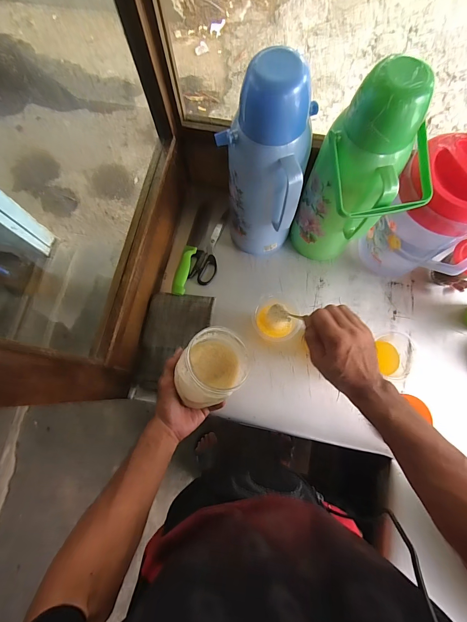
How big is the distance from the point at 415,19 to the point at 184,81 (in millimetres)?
1522

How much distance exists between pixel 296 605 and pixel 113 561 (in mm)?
252

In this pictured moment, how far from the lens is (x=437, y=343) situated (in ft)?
2.164

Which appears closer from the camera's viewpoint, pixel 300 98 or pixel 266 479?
pixel 300 98

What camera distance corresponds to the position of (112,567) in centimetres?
37.6

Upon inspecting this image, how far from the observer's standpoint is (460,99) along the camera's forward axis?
1717 millimetres

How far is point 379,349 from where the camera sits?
605mm

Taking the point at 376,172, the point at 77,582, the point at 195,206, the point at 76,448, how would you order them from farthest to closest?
the point at 76,448, the point at 195,206, the point at 376,172, the point at 77,582

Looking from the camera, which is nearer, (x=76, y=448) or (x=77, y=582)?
(x=77, y=582)

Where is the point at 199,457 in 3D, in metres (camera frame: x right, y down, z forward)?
(-0.151, 0.652, 1.361)

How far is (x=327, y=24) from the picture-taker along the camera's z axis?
2012mm

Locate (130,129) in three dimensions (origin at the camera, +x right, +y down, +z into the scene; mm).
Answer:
(-673, -1188, 2003)

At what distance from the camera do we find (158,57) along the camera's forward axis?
1.482 feet

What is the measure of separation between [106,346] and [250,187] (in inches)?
13.63

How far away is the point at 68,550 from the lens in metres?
0.370

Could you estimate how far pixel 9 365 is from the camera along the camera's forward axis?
0.955ft

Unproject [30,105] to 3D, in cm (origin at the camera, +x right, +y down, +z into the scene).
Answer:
(-142.9, -144.8, 214.8)

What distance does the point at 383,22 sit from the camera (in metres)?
1.950

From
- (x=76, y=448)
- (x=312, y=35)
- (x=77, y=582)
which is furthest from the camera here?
(x=312, y=35)

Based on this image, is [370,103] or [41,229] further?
[41,229]

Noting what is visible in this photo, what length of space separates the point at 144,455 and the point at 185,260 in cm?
40.3

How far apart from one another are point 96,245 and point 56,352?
144.6 centimetres

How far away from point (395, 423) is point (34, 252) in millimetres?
1810
